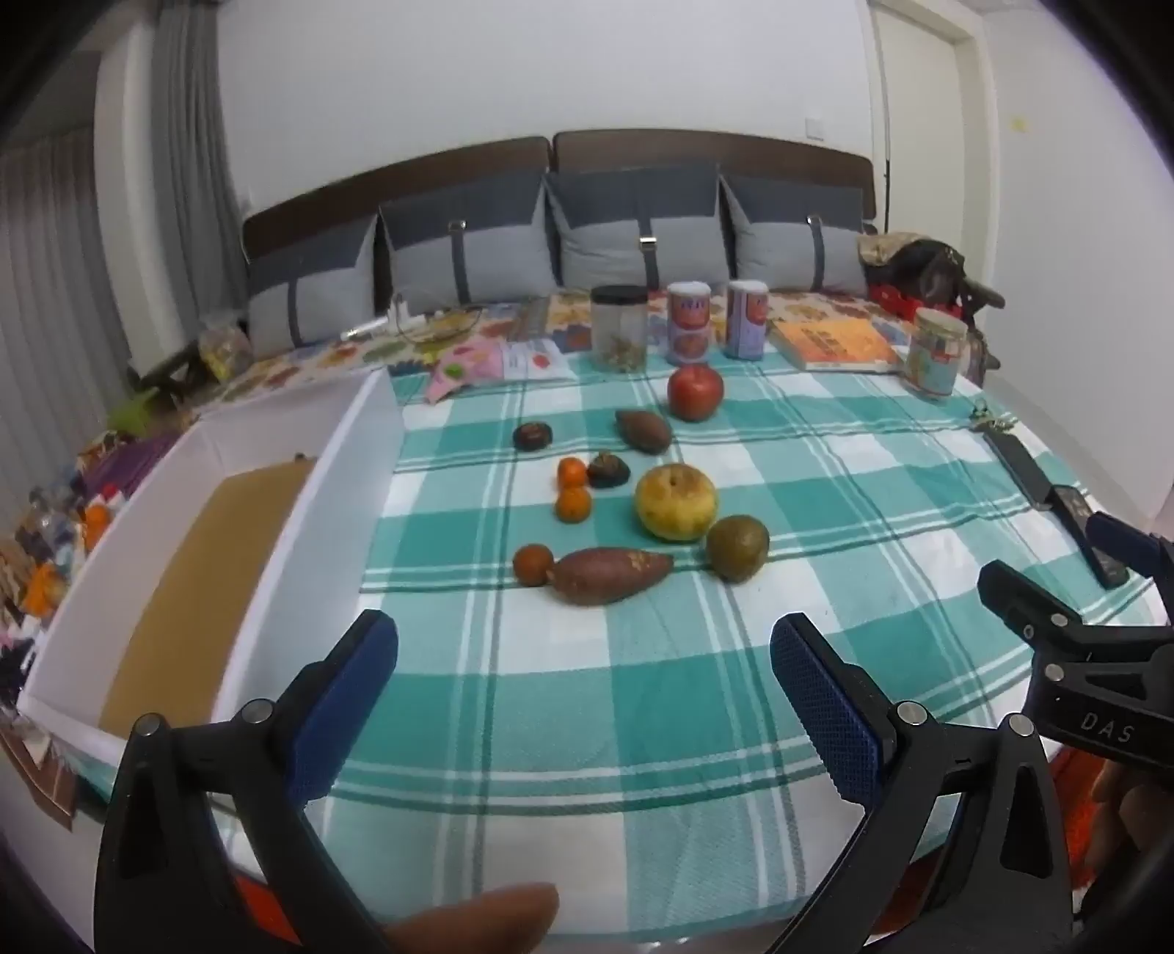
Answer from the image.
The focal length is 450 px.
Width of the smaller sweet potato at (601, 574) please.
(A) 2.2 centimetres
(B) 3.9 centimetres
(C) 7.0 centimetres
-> (B) 3.9 centimetres
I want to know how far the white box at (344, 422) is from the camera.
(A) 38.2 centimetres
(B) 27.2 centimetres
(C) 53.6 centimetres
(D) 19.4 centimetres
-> (A) 38.2 centimetres
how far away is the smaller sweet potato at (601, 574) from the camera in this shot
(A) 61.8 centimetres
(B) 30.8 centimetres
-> (B) 30.8 centimetres
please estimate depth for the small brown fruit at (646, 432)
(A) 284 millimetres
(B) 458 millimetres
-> (B) 458 millimetres
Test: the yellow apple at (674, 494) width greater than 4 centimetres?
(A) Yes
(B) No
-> (A) Yes
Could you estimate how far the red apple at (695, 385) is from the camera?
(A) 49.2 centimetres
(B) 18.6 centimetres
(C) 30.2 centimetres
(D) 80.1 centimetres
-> (A) 49.2 centimetres
